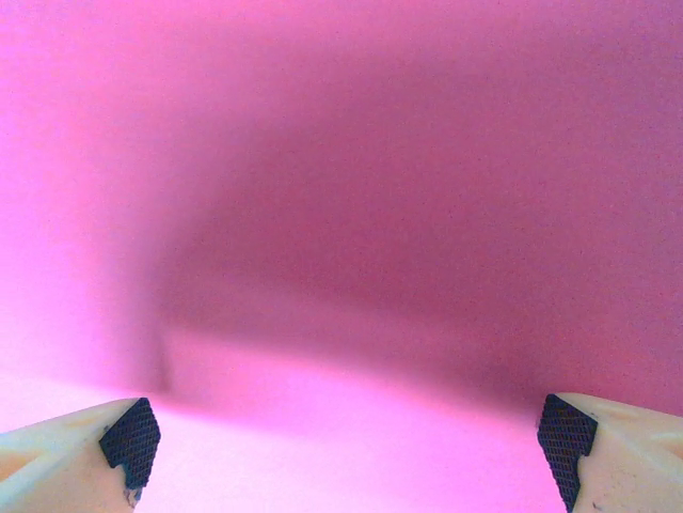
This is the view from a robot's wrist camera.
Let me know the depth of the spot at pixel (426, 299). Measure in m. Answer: 0.091 meters
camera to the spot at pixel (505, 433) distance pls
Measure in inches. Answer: 3.8 inches
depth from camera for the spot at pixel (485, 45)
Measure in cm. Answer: 7.9 centimeters
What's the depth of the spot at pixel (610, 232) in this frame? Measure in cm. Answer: 8.4 centimeters
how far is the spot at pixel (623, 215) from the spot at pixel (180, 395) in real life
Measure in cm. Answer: 10.7 centimeters
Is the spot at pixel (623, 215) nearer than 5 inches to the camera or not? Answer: Yep
